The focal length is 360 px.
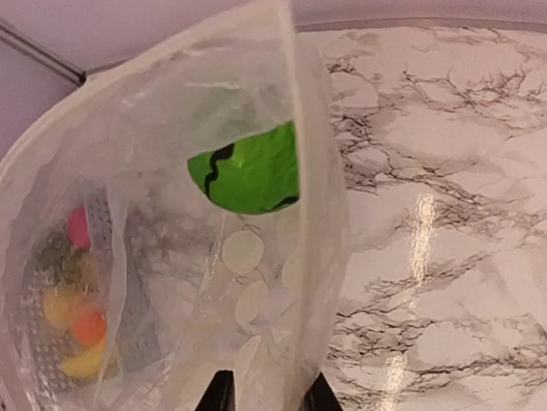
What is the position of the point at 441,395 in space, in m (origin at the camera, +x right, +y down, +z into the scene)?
(0.164, 0.183, 0.286)

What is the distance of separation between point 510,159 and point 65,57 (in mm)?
837

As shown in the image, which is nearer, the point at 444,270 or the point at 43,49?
the point at 444,270

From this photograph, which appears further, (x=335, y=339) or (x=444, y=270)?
(x=335, y=339)

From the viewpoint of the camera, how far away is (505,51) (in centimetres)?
33.3

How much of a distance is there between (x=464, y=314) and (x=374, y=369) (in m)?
0.103

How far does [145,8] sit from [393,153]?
0.437 metres

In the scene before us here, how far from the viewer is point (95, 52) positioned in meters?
0.628

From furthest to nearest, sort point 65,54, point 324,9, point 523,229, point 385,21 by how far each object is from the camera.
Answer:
point 65,54 > point 324,9 > point 385,21 > point 523,229

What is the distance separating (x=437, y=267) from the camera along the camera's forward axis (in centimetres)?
32.1

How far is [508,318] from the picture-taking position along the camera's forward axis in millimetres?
279

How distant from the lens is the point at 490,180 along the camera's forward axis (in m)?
0.316

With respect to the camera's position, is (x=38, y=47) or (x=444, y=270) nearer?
(x=444, y=270)

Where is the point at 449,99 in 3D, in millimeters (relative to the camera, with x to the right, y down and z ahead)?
(196, -116, 352)

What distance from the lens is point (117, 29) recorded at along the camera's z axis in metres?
0.547

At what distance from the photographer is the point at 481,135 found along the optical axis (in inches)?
12.97

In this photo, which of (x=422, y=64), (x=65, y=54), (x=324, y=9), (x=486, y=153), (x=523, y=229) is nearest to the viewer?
(x=523, y=229)

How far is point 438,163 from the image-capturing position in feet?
1.127

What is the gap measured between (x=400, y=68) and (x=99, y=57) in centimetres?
60.0

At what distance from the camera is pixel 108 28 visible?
0.545 metres

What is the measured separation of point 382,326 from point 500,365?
13.0cm

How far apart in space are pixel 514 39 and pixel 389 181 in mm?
244

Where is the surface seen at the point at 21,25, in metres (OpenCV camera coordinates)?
(-0.509, -0.368, 0.533)
